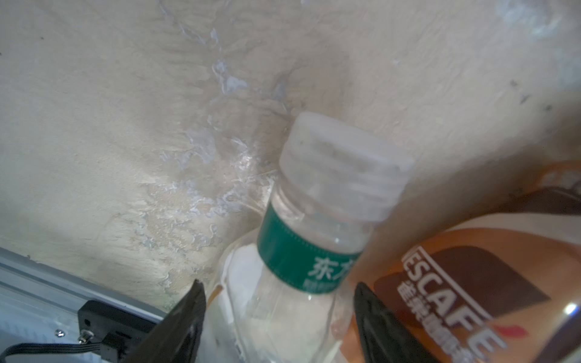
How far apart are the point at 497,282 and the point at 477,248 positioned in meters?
0.012

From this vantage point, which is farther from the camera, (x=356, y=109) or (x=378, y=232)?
(x=378, y=232)

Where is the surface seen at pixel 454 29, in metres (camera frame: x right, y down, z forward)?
(0.067, -0.052, 0.077)

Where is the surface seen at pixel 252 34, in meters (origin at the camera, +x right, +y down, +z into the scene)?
(-0.011, -0.057, 0.087)

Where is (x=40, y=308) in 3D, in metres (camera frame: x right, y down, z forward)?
(-0.242, 0.127, 0.206)

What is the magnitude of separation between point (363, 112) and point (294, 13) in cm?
4.8

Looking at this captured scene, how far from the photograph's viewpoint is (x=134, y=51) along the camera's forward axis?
96 millimetres

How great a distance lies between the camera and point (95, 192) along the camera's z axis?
135 mm

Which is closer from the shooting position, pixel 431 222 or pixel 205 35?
pixel 205 35

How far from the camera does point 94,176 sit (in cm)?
13.0

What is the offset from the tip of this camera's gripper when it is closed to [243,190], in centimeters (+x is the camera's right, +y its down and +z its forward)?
(-2.0, -4.3, 2.4)

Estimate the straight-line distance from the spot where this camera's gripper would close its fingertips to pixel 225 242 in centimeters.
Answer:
5.6

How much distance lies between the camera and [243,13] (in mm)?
84

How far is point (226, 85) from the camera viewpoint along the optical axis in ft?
0.317

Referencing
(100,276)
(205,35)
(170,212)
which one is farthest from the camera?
(100,276)

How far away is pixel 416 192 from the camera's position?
0.343ft

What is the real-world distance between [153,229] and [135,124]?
69mm

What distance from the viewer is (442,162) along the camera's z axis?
0.097 metres

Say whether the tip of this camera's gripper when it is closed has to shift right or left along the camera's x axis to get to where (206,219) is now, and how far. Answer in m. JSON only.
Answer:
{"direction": "left", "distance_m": 0.046}

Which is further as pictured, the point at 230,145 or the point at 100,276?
the point at 100,276

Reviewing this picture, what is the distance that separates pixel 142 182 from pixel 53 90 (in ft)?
0.207

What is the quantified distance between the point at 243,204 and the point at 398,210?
8.8 centimetres

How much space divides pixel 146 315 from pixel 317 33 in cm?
24.6

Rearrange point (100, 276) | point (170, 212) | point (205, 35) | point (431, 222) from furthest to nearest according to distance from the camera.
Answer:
point (100, 276)
point (170, 212)
point (431, 222)
point (205, 35)

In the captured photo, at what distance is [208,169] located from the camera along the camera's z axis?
0.382ft

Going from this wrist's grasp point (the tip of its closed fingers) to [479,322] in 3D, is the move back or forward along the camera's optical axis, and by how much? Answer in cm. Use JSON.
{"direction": "back", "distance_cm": 2.3}

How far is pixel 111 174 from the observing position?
0.128m
